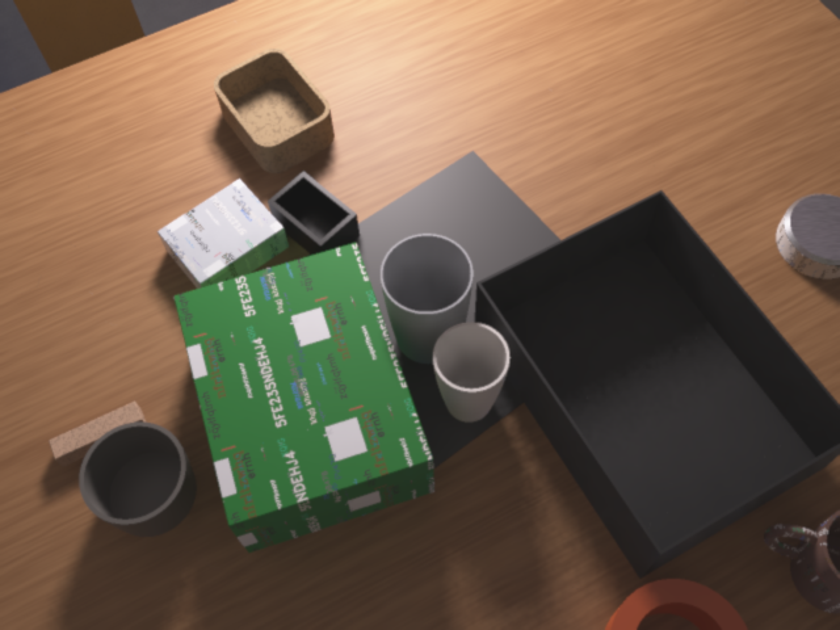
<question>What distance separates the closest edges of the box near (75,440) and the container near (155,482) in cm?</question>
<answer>1.8 centimeters</answer>
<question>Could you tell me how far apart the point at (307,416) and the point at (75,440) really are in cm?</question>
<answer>23.4 centimeters</answer>
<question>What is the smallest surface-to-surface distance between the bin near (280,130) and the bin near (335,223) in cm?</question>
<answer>4.2 centimeters</answer>
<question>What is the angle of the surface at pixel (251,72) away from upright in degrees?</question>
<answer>0 degrees</answer>
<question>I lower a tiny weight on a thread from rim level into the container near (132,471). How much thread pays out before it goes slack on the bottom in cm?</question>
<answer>5.6 centimeters</answer>
